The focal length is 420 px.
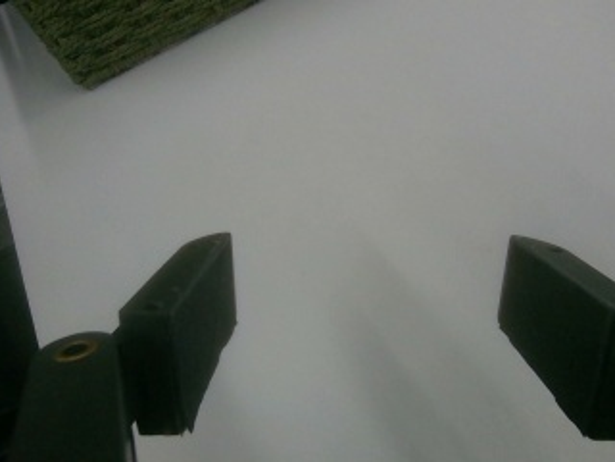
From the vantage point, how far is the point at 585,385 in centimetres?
7.0

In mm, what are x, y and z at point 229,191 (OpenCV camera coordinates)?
(-43, -22, 234)

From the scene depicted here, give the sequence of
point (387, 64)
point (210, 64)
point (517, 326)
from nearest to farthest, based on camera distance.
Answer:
point (517, 326) < point (387, 64) < point (210, 64)

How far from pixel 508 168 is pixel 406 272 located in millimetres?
78

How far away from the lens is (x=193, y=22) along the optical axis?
1.033 feet

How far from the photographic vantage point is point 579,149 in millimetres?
204

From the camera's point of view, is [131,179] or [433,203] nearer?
[433,203]

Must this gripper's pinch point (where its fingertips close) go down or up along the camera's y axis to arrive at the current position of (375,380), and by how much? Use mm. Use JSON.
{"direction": "down", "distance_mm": 53}

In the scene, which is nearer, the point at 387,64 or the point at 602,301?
the point at 602,301

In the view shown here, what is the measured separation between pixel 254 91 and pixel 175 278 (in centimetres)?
22.0

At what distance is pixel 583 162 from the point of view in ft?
0.65

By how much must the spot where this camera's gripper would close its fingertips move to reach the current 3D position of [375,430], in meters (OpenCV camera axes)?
(0.011, 0.068, 0.044)

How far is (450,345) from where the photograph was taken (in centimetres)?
16.7

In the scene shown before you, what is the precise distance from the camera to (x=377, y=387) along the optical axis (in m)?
0.16

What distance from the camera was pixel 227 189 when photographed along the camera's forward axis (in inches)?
9.25

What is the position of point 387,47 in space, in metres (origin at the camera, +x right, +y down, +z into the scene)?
(0.053, -0.122, 0.275)

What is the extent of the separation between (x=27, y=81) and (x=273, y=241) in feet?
0.85

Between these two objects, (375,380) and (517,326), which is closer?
(517,326)

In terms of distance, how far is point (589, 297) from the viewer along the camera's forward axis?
2.72 inches

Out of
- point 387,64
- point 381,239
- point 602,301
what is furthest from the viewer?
point 387,64

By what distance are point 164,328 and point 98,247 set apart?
7.30 inches

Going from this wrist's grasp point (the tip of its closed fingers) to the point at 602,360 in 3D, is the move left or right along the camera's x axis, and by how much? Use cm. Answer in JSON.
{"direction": "right", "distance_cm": 3.4}

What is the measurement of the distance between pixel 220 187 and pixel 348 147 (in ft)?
0.25

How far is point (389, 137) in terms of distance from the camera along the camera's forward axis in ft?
0.76

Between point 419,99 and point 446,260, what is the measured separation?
108 mm

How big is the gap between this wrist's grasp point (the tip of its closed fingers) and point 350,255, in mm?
86

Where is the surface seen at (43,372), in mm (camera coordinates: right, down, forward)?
(-39, 21, 63)
